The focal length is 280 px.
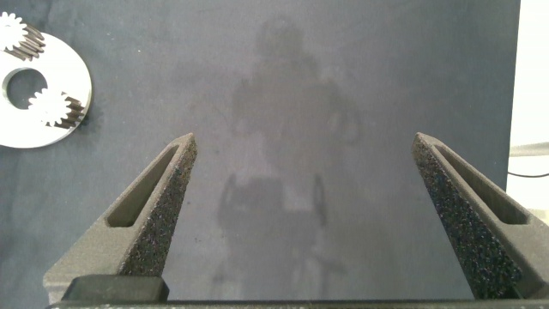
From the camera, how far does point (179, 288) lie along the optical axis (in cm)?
33.0

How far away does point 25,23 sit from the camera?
13.04 inches

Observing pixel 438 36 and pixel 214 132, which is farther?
pixel 438 36

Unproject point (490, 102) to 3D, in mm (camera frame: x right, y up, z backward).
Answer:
(288, 71, -375)

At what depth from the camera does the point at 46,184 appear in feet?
1.06

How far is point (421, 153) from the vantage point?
0.392 feet

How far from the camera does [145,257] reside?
79 mm

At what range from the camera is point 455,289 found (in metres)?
0.36

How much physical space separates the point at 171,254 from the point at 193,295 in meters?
0.06

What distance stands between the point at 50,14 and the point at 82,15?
0.04 meters

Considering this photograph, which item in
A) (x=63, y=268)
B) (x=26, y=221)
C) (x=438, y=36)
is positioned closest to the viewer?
(x=63, y=268)

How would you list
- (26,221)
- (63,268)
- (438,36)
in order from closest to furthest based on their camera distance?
(63,268), (26,221), (438,36)

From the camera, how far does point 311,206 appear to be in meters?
0.35

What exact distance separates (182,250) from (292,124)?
204mm

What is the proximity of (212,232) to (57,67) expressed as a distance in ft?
0.88

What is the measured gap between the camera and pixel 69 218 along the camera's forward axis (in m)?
0.32

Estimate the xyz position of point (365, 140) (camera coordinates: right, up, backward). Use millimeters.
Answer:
(112, 19, -358)

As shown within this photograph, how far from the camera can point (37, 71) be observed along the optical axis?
12.96 inches

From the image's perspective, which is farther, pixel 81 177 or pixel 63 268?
pixel 81 177

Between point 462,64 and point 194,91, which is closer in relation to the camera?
point 194,91

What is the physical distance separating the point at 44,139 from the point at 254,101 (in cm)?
24.9

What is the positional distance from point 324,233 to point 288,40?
0.815 ft

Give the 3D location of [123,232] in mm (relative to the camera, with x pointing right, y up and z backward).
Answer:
(-42, -21, -75)
